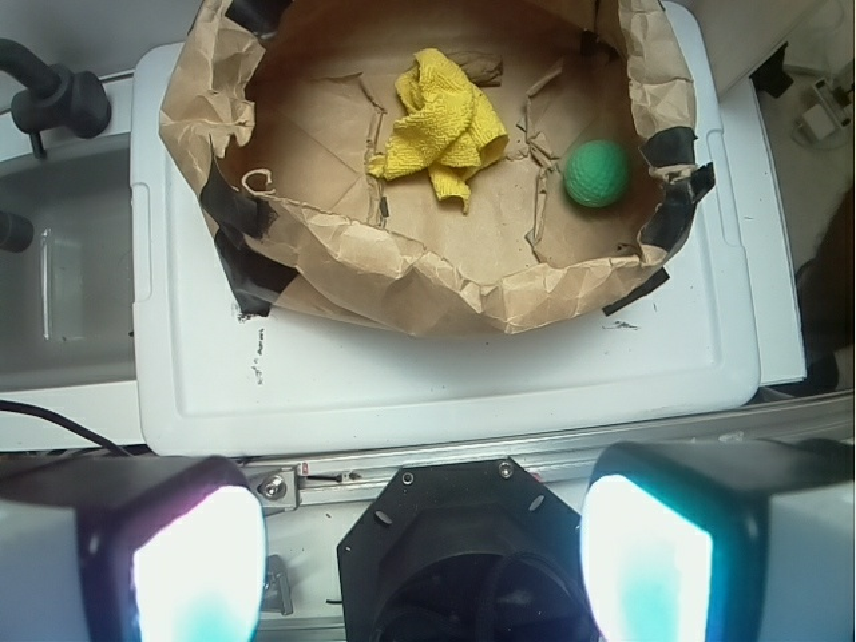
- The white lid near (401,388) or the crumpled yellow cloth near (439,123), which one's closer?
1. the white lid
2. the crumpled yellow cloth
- 2
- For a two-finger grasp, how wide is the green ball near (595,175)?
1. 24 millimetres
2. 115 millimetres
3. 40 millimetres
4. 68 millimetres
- 3
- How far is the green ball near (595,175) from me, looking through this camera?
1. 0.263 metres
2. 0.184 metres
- 1
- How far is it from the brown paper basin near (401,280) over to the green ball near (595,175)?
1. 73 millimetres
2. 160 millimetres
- 2
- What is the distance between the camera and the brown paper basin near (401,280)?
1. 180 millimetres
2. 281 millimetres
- 1
